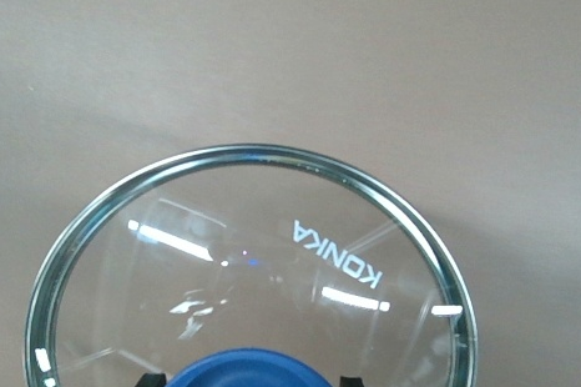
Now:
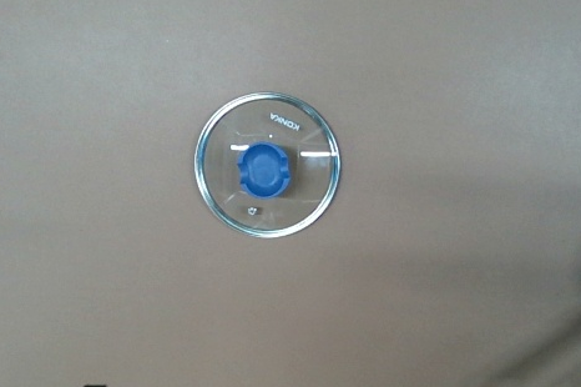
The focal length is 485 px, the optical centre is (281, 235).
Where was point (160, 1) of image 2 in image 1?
[29, 22]
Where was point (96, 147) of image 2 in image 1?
out of view
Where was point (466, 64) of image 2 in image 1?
[486, 231]
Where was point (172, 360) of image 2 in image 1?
out of view
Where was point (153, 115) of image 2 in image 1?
out of view
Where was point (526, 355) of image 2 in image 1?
out of view
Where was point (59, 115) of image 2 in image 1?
out of view
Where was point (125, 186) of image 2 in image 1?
out of view
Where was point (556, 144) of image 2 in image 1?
out of view
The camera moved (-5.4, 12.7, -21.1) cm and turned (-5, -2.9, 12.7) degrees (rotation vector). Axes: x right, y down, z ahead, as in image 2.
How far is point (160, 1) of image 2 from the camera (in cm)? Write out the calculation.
Same point in image 1: (29, 22)
Lens distortion: small
Without the rotation = (29, 22) rotated by (5, 2.9, -12.7) degrees = (5, 36)
Parallax in x = 5 - 160 = -155 px
Pixels from centre = 5 - 281 = -276 px
Depth = (focal length * move right - pixels from centre * move ahead) / parallax = (485 * (-5.4) - (-276) * (-21.1)) / (-155) = (-2619 - 5823.6) / (-155) = -8442.6 / (-155) = 54.5 cm
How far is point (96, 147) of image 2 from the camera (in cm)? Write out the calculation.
Same point in image 1: out of view, so can't triangulate
Depth by eye: about 58.7 cm
